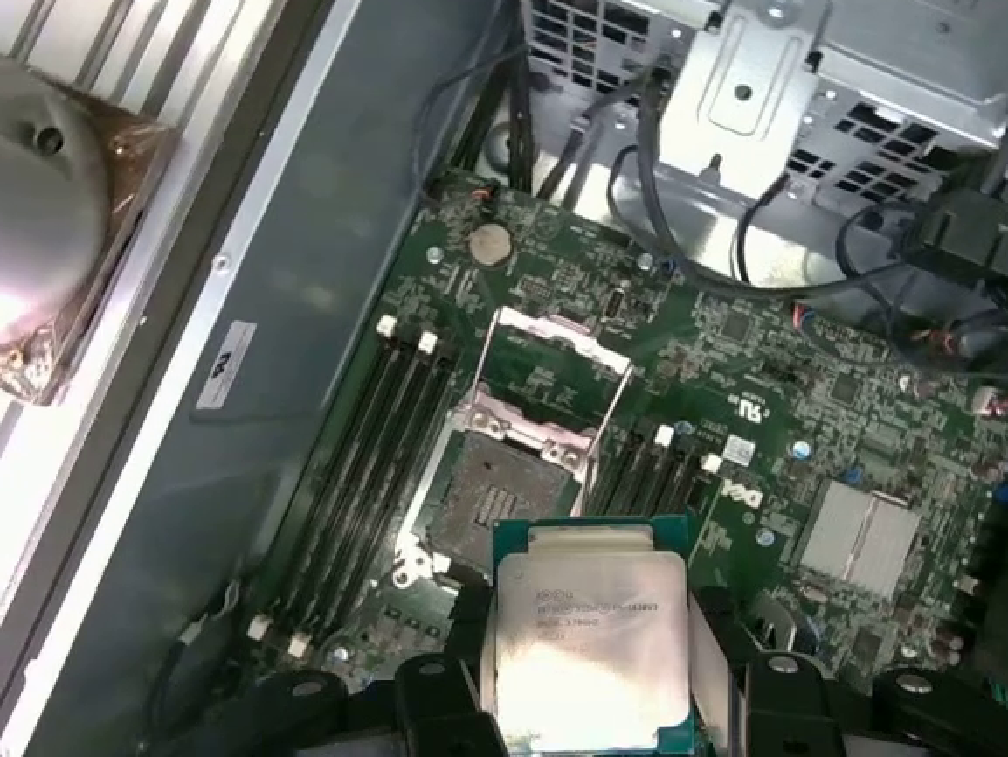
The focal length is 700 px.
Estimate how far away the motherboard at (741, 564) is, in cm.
32.0
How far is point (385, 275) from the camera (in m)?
0.330
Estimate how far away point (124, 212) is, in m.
0.351
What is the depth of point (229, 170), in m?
0.185
